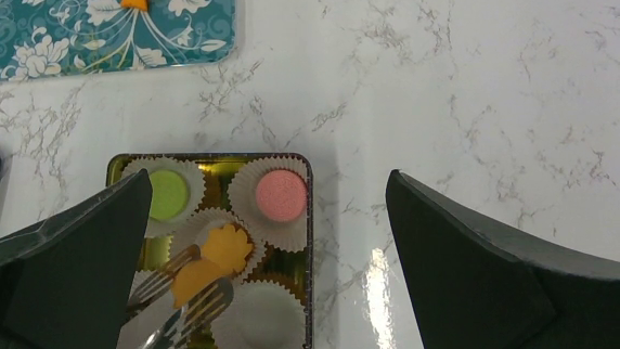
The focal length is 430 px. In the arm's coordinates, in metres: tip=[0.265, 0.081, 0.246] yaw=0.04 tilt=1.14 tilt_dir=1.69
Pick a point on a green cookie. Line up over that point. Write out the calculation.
Green cookie: pixel (170, 189)
Going straight down, the gripper lands at: (307, 214)
Error right in the image ≈ -0.124 m
Error up in the image ≈ 0.026 m
Image right, in the arm's axes = (cos(yaw), sin(yaw)) = (cos(0.04), sin(0.04)) = (0.999, 0.040)
Image up, in the arm's axes = (-sin(yaw), cos(yaw)) = (-0.040, 0.999)
Move = error right · image right + error up · image up = -0.124 · (0.999, 0.040) + 0.026 · (-0.040, 0.999) = (-0.125, 0.021) m
Goal = tip + move = (0.265, 0.081) + (-0.125, 0.021) = (0.140, 0.102) m
Length of the move = √((-0.125)² + 0.021²) = 0.127 m
Lined up already (within 0.02 m)? 0.127 ≥ 0.02, so no
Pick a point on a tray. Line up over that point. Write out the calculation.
Tray: pixel (16, 26)
Going straight down, the gripper lands at: (307, 214)
Error right in the image ≈ -0.315 m
Error up in the image ≈ 0.208 m
Image right, in the arm's axes = (cos(yaw), sin(yaw)) = (cos(0.04), sin(0.04)) = (0.999, 0.040)
Image up, in the arm's axes = (-sin(yaw), cos(yaw)) = (-0.040, 0.999)
Move = error right · image right + error up · image up = -0.315 · (0.999, 0.040) + 0.208 · (-0.040, 0.999) = (-0.323, 0.195) m
Goal = tip + move = (0.265, 0.081) + (-0.323, 0.195) = (-0.058, 0.276) m
Length of the move = √((-0.323)² + 0.195²) = 0.377 m
Lined up already (within 0.02 m)? 0.377 ≥ 0.02, so no
